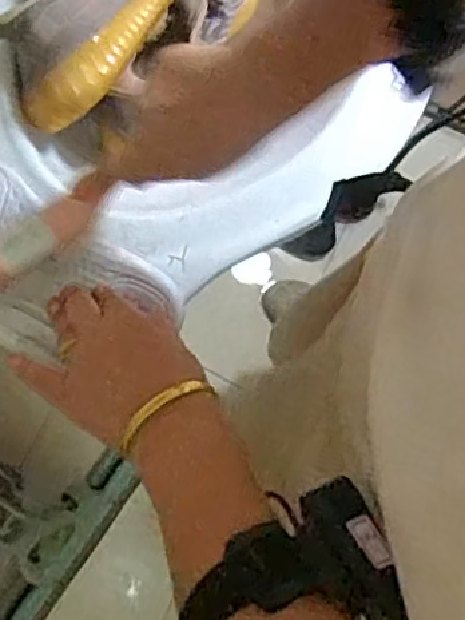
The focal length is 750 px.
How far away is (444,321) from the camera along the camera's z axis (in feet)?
0.918

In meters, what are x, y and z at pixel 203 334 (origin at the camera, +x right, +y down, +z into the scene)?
(-0.051, 0.037, 1.285)

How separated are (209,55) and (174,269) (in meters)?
0.175

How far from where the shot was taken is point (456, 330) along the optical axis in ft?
0.896

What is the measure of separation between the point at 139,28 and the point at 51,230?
172 millimetres

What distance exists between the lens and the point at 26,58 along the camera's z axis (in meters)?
0.537

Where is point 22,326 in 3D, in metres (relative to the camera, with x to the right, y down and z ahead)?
(-0.146, 0.011, 0.513)

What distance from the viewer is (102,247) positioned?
526mm

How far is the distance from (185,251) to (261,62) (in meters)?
0.181

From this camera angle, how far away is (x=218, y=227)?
53.3 cm

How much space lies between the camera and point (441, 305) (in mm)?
284

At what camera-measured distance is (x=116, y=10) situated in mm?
530

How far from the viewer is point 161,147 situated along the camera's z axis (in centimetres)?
43.4

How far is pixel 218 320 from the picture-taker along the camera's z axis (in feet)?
4.224

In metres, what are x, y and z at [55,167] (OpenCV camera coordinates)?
(-0.137, -0.110, 0.558)
